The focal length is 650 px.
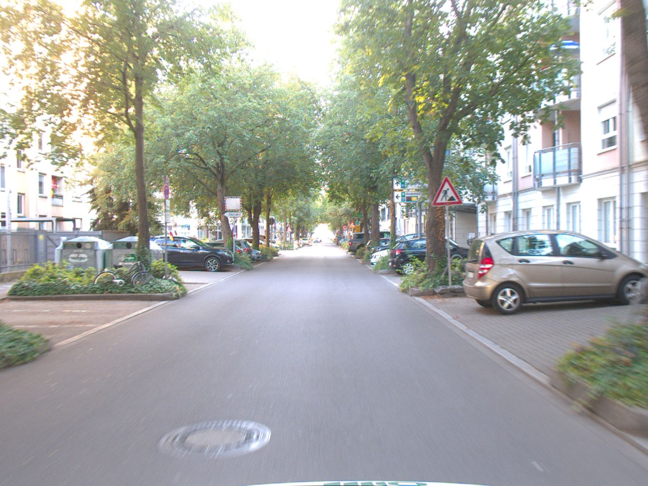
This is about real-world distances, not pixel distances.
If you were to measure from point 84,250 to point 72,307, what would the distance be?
4.90 metres

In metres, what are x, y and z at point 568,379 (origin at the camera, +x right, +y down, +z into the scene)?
(2.43, 1.29, 6.45)

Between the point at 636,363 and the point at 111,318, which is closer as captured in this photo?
the point at 636,363

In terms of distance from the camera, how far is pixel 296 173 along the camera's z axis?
44.2 m

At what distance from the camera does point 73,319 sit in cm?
1398

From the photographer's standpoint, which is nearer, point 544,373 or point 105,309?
point 544,373

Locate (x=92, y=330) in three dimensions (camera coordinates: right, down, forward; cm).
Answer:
(-429, 155, 1228)

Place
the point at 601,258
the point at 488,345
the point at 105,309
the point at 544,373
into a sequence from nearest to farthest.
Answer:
the point at 544,373, the point at 488,345, the point at 601,258, the point at 105,309

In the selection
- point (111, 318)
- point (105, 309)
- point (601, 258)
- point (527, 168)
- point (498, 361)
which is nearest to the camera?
point (498, 361)

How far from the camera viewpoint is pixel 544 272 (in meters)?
13.0

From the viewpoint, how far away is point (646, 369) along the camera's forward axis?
5554mm

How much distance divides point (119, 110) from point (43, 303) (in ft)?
17.4

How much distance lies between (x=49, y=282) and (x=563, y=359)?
15118mm

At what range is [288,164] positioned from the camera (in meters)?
43.2

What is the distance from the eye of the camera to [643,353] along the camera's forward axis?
599cm

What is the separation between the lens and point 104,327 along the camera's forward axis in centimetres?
1258

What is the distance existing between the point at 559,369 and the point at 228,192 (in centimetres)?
3025

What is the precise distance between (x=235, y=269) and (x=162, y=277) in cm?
1509

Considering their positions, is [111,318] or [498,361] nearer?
[498,361]

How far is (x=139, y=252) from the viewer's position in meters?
18.7

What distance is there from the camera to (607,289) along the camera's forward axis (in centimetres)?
1251

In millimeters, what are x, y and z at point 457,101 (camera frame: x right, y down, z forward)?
(3412, -3442, 16592)

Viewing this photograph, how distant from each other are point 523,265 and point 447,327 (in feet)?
7.77
